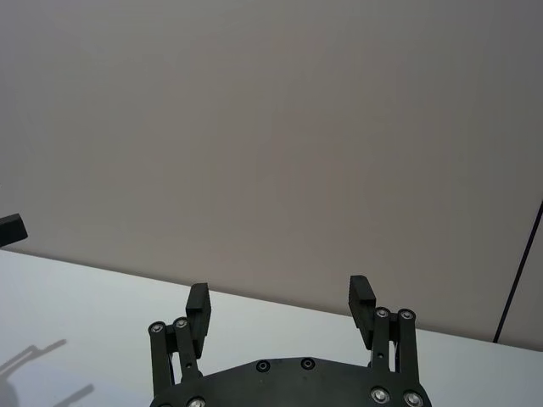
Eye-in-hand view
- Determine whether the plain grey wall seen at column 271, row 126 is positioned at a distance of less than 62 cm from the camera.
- yes
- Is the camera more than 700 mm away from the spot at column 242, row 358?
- no
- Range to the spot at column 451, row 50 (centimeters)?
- 31.8 cm
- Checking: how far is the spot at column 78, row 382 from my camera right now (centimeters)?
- 34.5 cm
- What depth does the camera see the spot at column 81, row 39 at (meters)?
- 0.408 m
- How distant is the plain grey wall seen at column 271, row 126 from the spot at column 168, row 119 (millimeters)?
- 134 mm
